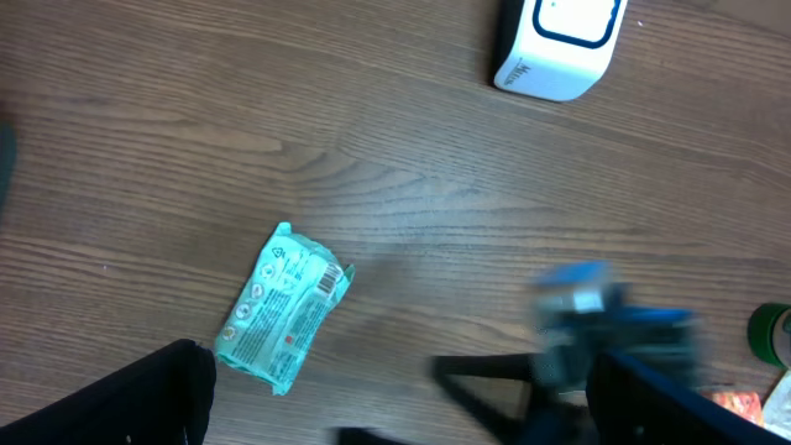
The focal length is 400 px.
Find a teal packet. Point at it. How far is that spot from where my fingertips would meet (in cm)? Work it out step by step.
Where the fingertips would meet: at (392, 365), depth ≈ 9.5 cm
Teal packet: at (298, 284), depth ≈ 33.4 cm
Ahead = object depth − fingertip depth = 33.4 − 9.5 = 23.9 cm
Right of the fingertips ≈ -8.1 cm
Down from the fingertips ≈ 1.7 cm
Total distance = √(ahead² + right² + down²) = √(23.9² + (-8.1)² + 1.7²) = 25.3 cm
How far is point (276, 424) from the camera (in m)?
0.343
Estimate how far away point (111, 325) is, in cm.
32.5
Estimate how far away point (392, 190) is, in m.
0.369
